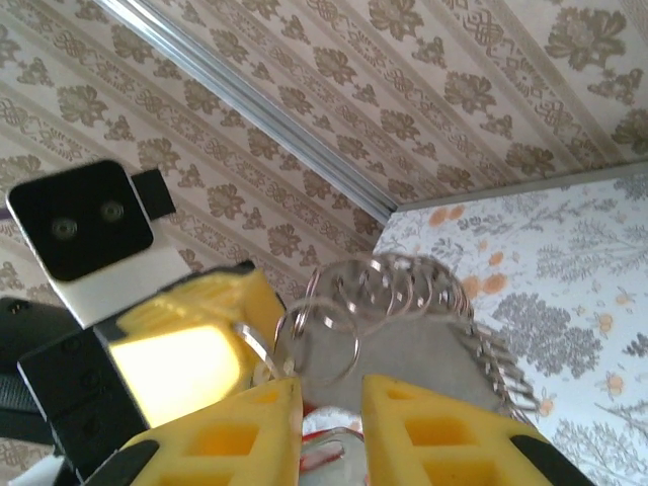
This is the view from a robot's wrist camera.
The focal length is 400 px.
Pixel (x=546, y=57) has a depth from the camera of 15.9 inches.
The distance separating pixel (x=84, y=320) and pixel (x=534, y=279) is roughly 17.8 inches.
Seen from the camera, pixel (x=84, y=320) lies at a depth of 6.2 inches.
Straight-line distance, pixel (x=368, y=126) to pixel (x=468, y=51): 9.5 inches.
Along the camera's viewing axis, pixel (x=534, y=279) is 18.0 inches out.
